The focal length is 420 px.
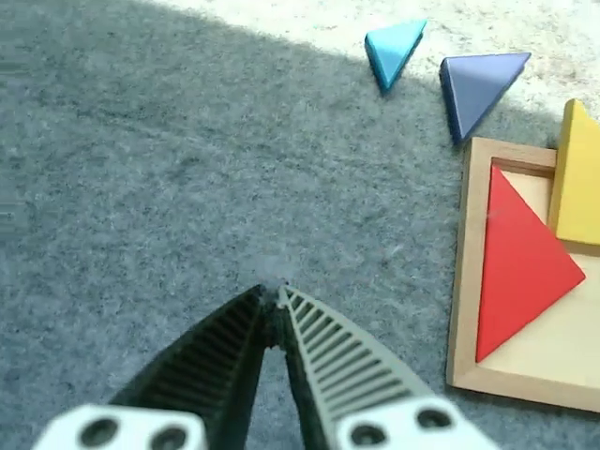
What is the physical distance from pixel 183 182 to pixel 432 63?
15.0 centimetres

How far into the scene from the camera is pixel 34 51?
0.781 ft

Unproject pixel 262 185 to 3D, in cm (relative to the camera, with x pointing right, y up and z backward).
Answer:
(-2.0, 2.2, -21.9)

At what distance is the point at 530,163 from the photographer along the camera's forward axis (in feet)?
0.694

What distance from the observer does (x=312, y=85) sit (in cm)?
23.1

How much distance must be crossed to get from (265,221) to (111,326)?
3.55 inches

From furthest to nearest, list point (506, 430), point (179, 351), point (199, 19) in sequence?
point (199, 19) → point (506, 430) → point (179, 351)

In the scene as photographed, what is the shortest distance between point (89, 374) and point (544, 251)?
0.224 m

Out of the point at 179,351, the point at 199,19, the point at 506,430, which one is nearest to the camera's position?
the point at 179,351

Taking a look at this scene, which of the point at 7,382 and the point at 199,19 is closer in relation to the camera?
the point at 7,382

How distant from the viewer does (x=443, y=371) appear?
199 mm

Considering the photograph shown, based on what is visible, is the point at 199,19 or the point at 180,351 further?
the point at 199,19

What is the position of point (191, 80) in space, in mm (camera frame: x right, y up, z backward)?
(-60, 81, -233)

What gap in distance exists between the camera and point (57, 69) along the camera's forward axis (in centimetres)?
23.5

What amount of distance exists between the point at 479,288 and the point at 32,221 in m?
0.226

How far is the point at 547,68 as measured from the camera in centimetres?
23.2

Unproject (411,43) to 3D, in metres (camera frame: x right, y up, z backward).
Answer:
(0.060, 0.100, -0.230)

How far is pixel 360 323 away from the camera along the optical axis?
0.204 metres

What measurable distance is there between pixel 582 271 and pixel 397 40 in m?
0.149

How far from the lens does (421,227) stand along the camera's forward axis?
0.213 m

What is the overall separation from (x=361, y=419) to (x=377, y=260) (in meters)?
0.141

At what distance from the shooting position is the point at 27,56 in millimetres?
237

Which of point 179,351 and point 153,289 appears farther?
point 153,289
